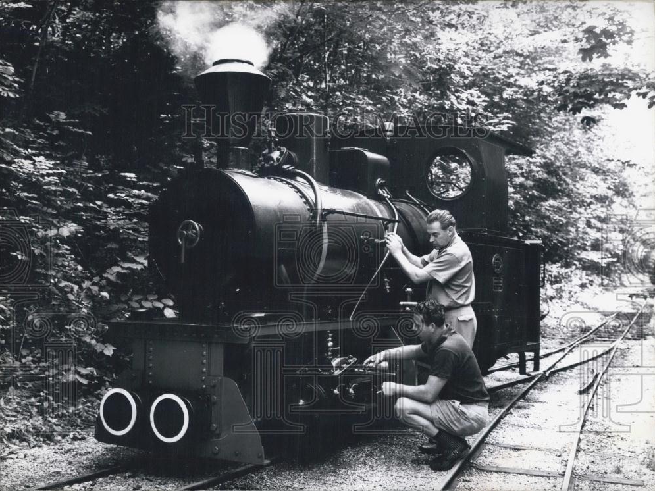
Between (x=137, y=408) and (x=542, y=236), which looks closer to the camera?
(x=137, y=408)

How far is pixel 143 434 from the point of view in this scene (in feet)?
13.6

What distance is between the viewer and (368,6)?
916cm

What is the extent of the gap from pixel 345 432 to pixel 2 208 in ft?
11.5

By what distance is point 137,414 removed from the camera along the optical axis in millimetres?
4145

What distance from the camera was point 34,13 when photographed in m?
6.86

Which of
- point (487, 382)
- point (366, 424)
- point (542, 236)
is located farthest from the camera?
point (542, 236)

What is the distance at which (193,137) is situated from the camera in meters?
7.85

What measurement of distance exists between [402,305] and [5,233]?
3.44 meters

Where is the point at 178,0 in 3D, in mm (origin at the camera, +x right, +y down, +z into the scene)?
(-1406, -2318, 6020)

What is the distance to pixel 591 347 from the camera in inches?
486

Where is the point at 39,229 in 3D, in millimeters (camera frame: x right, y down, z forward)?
(-2549, -143, 5646)

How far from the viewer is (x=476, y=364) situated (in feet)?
15.1

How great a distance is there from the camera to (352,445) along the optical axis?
5.25m

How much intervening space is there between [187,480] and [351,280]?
6.22 feet

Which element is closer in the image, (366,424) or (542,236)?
(366,424)

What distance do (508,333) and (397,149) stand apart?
8.07 ft

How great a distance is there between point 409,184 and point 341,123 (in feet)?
9.93

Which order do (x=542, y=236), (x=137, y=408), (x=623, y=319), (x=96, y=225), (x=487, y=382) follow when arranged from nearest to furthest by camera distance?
1. (x=137, y=408)
2. (x=96, y=225)
3. (x=487, y=382)
4. (x=542, y=236)
5. (x=623, y=319)

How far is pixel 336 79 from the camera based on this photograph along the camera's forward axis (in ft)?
32.0

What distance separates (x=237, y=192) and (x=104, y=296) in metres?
2.55

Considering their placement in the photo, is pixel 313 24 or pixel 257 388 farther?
pixel 313 24

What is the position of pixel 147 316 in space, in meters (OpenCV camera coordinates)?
(-1.52, 0.60, 5.39)
